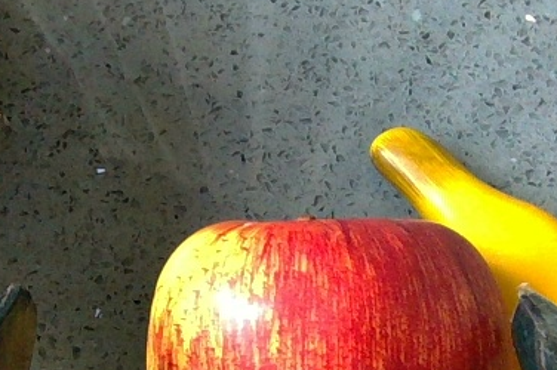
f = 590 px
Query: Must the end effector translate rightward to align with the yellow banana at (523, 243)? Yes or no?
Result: Yes.
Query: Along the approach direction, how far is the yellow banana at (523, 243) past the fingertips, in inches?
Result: 1.5in.
